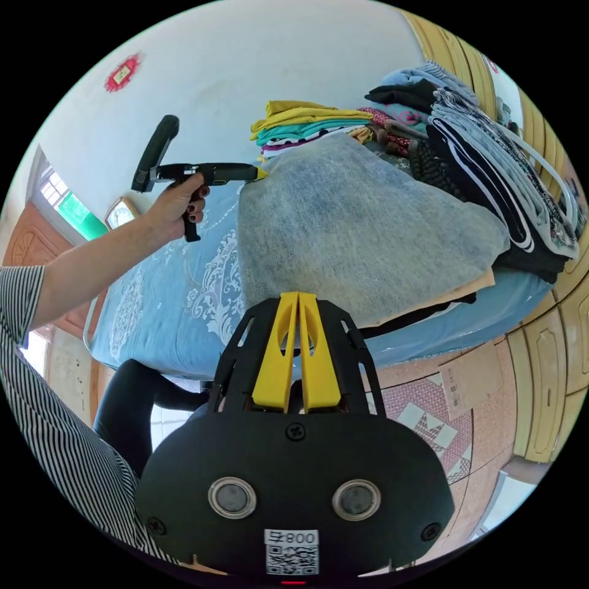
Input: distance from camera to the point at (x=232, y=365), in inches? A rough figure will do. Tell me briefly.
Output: The camera is separated from the point at (x=232, y=365) by 3 inches.
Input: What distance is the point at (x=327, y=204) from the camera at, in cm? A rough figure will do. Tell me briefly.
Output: Measured from the camera, the point at (x=327, y=204) is 19 centimeters away.
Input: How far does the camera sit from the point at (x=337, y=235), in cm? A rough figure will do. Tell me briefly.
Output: The range from the camera to the point at (x=337, y=235) is 18 centimeters.
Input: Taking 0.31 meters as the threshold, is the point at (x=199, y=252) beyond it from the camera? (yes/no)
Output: yes
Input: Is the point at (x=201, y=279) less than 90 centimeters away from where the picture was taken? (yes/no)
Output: yes
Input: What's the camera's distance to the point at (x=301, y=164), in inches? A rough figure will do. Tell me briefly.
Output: Relative to the camera, the point at (x=301, y=164) sits at a depth of 9 inches.
